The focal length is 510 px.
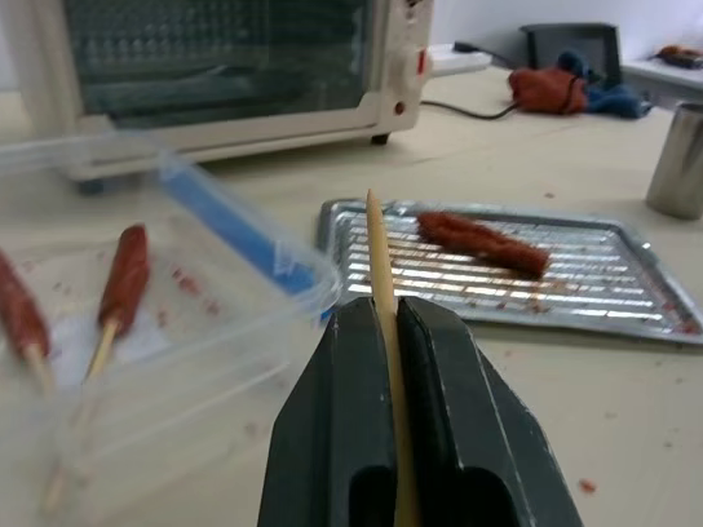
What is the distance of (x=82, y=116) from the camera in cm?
34.3

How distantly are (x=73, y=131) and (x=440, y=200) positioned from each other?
0.267 meters

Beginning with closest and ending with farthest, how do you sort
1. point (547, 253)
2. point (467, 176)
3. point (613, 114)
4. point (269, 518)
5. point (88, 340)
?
point (269, 518) → point (88, 340) → point (547, 253) → point (467, 176) → point (613, 114)

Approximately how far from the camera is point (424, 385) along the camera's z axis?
6.9cm

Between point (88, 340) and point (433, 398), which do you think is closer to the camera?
point (433, 398)

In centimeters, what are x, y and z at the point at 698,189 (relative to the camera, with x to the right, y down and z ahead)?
(28.6, -6.1, 41.5)

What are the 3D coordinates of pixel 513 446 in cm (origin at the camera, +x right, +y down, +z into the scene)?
(2.0, 2.3, 6.1)

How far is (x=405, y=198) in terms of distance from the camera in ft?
1.310

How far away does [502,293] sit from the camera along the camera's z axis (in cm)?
28.9

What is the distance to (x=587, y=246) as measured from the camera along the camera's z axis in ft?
1.144

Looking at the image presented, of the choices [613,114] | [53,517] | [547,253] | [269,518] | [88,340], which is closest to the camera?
[269,518]

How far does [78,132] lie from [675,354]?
0.386 metres

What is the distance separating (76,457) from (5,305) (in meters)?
0.106

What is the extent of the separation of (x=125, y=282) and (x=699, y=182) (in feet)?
1.433

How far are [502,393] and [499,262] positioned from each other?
26.6cm

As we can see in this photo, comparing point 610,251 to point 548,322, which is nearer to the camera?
point 548,322

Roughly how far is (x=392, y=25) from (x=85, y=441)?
0.391m

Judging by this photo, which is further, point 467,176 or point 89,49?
point 467,176

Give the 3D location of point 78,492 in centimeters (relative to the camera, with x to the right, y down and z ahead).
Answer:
(-8.8, 7.4, 15.8)

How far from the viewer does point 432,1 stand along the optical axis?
0.440 metres

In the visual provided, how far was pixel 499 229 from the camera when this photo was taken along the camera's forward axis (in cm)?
36.2

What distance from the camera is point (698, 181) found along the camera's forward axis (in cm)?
41.4

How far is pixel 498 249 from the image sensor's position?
1.068 ft
